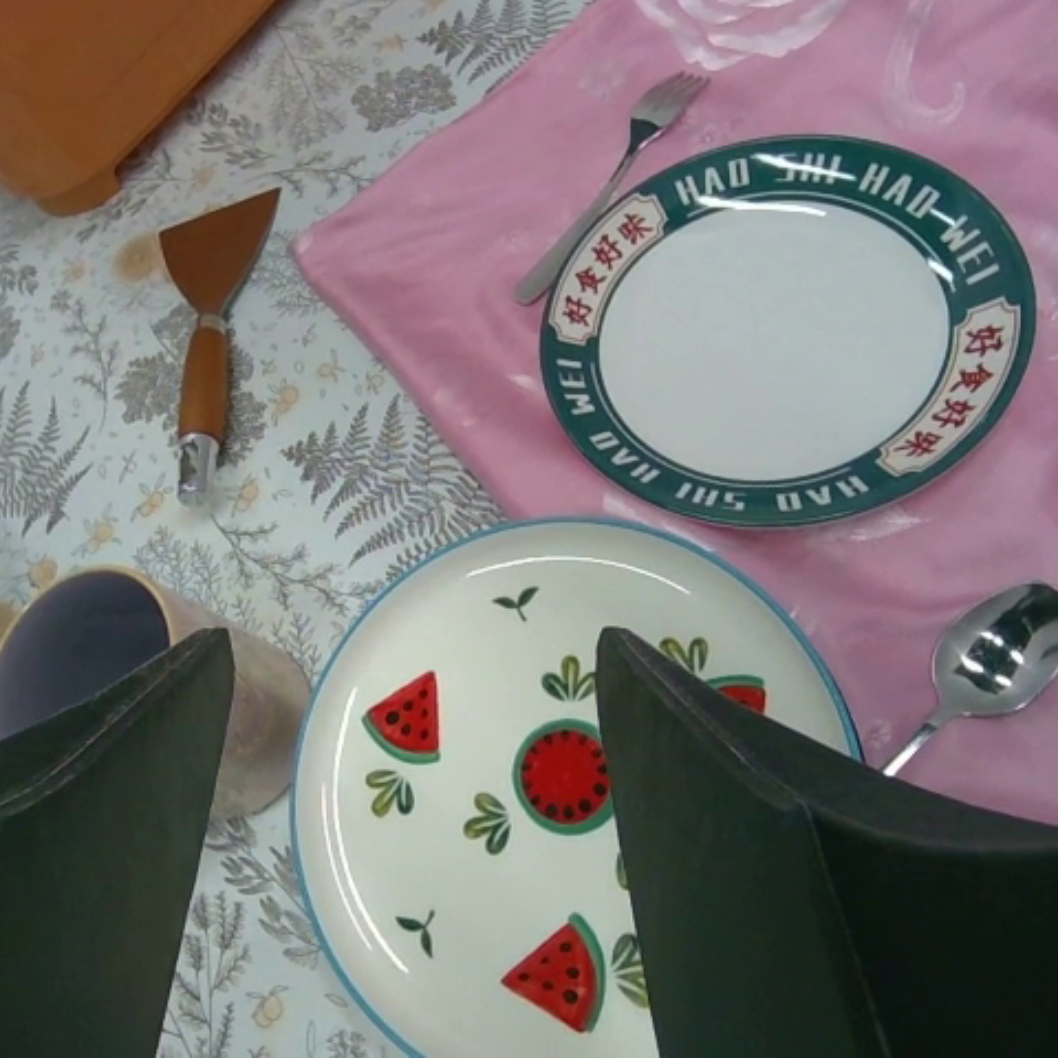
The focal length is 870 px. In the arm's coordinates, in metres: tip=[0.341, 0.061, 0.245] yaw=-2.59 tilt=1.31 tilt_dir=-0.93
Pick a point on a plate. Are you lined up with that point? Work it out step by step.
Plate: at (787, 329)
Where the gripper would land if lowered straight down: (586, 798)
Offset right in the image ≈ 0.102 m
Offset up in the image ≈ 0.202 m
Image right, in the arm's axes = (cos(yaw), sin(yaw)) = (cos(-2.59), sin(-2.59)) = (-0.852, -0.524)
Image up, in the arm's axes = (-sin(yaw), cos(yaw)) = (0.524, -0.852)
Move = offset right * image right + offset up * image up = 0.102 * (-0.852, -0.524) + 0.202 * (0.524, -0.852) = (0.019, -0.226) m
Goal = tip + move = (0.341, 0.061) + (0.019, -0.226) = (0.360, -0.165) m
Distance to move = sqrt(0.019^2 + (-0.226)^2) = 0.227 m
Lined up (within 0.02 m)? 0.227 >= 0.02, so no
